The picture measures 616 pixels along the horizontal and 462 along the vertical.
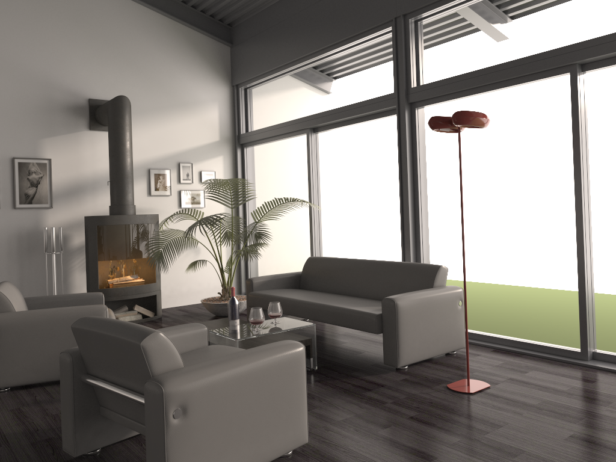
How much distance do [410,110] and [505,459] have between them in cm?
346

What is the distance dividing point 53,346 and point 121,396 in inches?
70.4

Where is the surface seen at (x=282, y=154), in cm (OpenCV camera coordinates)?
(-40, -86, 827)

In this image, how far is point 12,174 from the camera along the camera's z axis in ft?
19.6

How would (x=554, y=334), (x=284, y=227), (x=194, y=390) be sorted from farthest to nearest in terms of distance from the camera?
1. (x=284, y=227)
2. (x=554, y=334)
3. (x=194, y=390)

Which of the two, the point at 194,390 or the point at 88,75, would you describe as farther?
the point at 88,75

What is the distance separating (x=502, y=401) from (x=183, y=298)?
16.0 ft

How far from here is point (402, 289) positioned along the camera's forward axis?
4605 mm

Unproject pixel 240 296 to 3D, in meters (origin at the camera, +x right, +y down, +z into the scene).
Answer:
(-0.84, 1.07, 6.60)

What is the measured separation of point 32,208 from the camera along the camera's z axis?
607 centimetres

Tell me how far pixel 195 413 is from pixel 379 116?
4119 millimetres

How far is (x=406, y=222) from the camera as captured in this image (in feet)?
17.1

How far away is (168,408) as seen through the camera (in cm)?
207

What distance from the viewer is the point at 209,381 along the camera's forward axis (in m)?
2.21

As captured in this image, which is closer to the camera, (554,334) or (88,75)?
(554,334)

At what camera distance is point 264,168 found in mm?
8051

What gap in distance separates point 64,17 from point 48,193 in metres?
2.11

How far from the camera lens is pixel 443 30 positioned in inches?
269

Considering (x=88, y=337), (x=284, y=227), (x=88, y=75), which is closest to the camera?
(x=88, y=337)

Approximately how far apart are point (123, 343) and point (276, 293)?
294cm

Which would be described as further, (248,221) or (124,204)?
(248,221)

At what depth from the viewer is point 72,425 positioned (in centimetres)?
259

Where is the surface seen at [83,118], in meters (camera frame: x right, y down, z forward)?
(-2.72, -1.12, 6.46)
